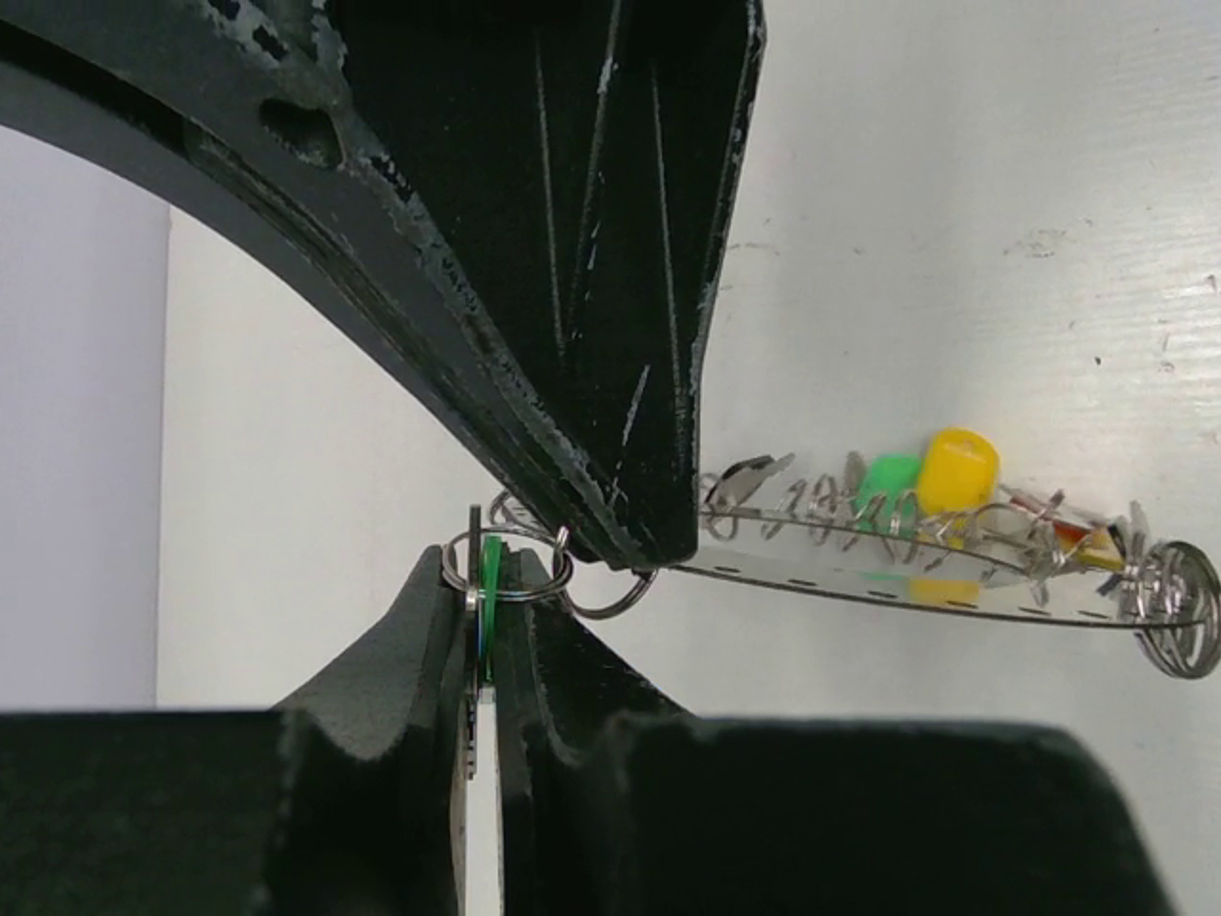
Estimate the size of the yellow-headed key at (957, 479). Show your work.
Real size ≈ 3.0 cm
Opposite edges: (957, 428), (957, 512)
Apparent size = 512 - 428 = 84 px
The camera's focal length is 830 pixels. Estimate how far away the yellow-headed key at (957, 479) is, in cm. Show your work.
Depth = focal length · real size / apparent size = 830 · 3.0 / 84 = 29.6 cm
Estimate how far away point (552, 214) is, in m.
0.10
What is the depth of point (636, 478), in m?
0.12
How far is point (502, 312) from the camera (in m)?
0.10
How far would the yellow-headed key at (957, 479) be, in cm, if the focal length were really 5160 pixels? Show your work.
Depth = focal length · real size / apparent size = 5160 · 3.0 / 84 = 184.3 cm
